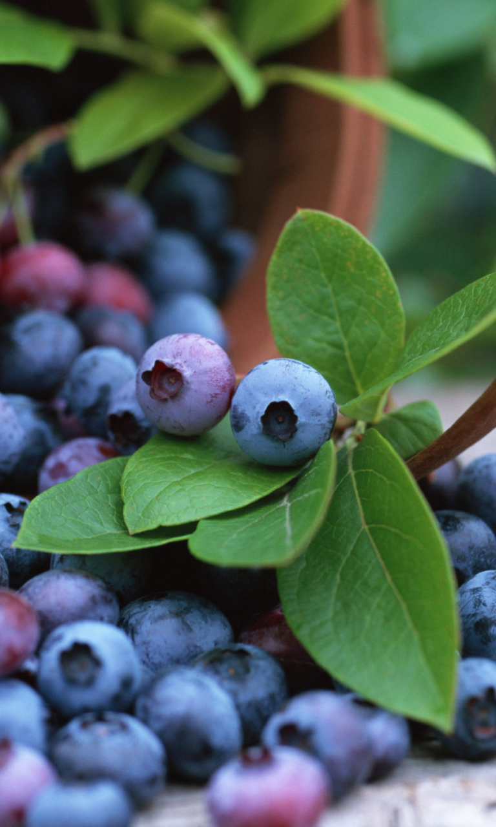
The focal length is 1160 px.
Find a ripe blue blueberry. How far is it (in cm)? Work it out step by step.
Pixel: (112, 753)
Edges: (55, 735), (165, 770)
Size in the image = √((165 - 55)² + (770 - 735)²) = 115 px
Actual size ≈ 1.4 cm
Distance from the camera = focal length × actual size / size in the image = 1160 × 1.4 / 115 = 14.1 cm
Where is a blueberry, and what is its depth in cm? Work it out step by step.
Pixel: (191, 721)
Edges: (162, 675), (219, 765)
Size in the image = √((219 - 162)² + (765 - 675)²) = 107 px
Actual size ≈ 1.4 cm
Distance from the camera = focal length × actual size / size in the image = 1160 × 1.4 / 107 = 15.2 cm
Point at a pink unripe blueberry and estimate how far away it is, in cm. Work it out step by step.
Pixel: (185, 384)
Edges: (177, 434), (192, 333)
Size in the image = √((192 - 177)² + (434 - 333)²) = 102 px
Actual size ≈ 1.6 cm
Distance from the camera = focal length × actual size / size in the image = 1160 × 1.6 / 102 = 18.2 cm
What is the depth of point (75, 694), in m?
0.149
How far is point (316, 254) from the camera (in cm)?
18.9
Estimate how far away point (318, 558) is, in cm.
16.4
